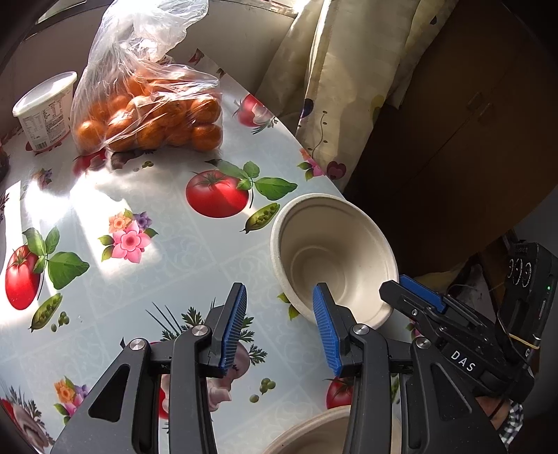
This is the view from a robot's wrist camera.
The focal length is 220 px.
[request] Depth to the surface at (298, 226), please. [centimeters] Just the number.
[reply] 19.3
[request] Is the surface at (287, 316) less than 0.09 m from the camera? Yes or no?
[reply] no
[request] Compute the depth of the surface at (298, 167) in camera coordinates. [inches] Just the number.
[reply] 10.6
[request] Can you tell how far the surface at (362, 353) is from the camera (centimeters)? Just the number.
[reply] 6.5
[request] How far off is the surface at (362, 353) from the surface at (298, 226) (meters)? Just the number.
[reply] 0.139
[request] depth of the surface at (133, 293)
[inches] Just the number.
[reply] 5.5
